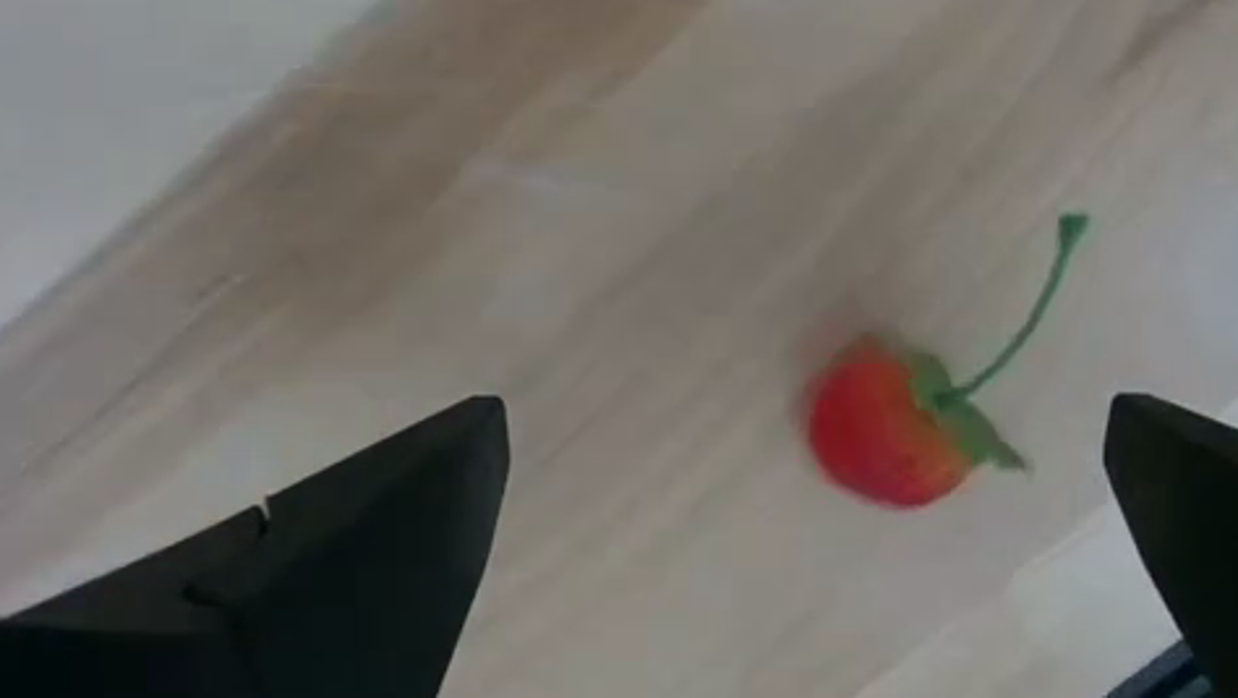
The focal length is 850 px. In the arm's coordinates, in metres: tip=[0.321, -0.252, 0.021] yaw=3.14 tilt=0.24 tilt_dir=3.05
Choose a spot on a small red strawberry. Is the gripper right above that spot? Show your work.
Small red strawberry: at (902, 437)
Where the gripper would land: (769, 365)
Error right in the picture ~ 0.017 m
Error up in the picture ~ -0.007 m
Picture right, in the arm's axes = (cos(yaw), sin(yaw)) = (cos(3.14), sin(3.14)) = (-1.000, 0.002)
Picture up, in the arm's axes = (-sin(yaw), cos(yaw)) = (-0.002, -1.000)
Move = error right * picture right + error up * picture up = 0.017 * (-1.000, 0.002) + (-0.007) * (-0.002, -1.000) = (-0.017, 0.007) m
Target = tip + move = (0.321, -0.252) + (-0.017, 0.007) = (0.304, -0.245) m
Length of the move = sqrt((-0.017)**2 + 0.007**2) = 0.018 m
Lined up (within 0.02 m)? 0.018 < 0.02, so yes
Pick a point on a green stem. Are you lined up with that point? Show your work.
Green stem: at (1072, 228)
Where the gripper would land: (769, 365)
Error right in the picture ~ 0.049 m
Error up in the picture ~ 0.019 m
Picture right, in the arm's axes = (cos(yaw), sin(yaw)) = (cos(3.14), sin(3.14)) = (-1.000, 0.002)
Picture up, in the arm's axes = (-sin(yaw), cos(yaw)) = (-0.002, -1.000)
Move = error right * picture right + error up * picture up = 0.049 * (-1.000, 0.002) + 0.019 * (-0.002, -1.000) = (-0.049, -0.019) m
Target = tip + move = (0.321, -0.252) + (-0.049, -0.019) = (0.272, -0.271) m
Length of the move = sqrt((-0.049)**2 + (-0.019)**2) = 0.053 m
Lined up (within 0.02 m)? 0.053 >= 0.02, so no
